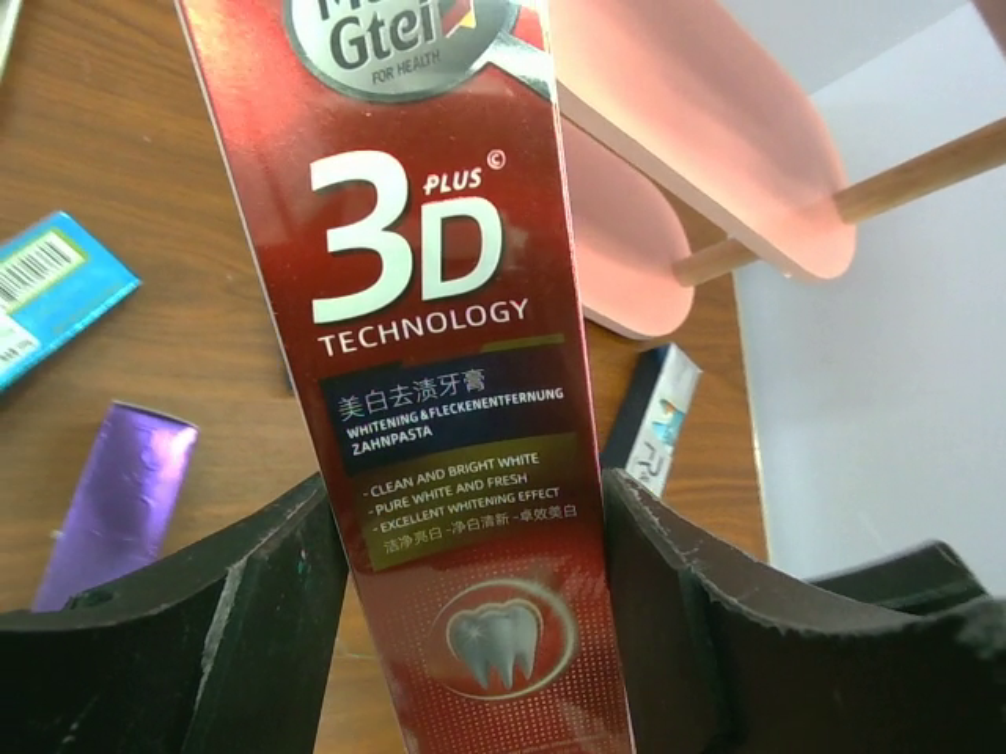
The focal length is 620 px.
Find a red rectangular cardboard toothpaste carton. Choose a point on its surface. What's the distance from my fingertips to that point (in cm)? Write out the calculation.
Where the fingertips would meet: pixel (479, 483), depth ≈ 14.8 cm
Red rectangular cardboard toothpaste carton: pixel (389, 137), depth ≈ 10.2 cm
Forward = object depth - fingertip depth = 10.2 - 14.8 = -4.6 cm
Right of the fingertips ≈ -1.2 cm
Down from the fingertips ≈ -6.5 cm
Total distance = √(forward² + right² + down²) = √((-4.6)² + (-1.2)² + (-6.5)²) = 8.1 cm
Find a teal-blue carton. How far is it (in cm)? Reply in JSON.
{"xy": [60, 278], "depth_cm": 29.2}
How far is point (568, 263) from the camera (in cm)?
11.0
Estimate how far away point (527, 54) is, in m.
0.100
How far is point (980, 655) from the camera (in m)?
0.037
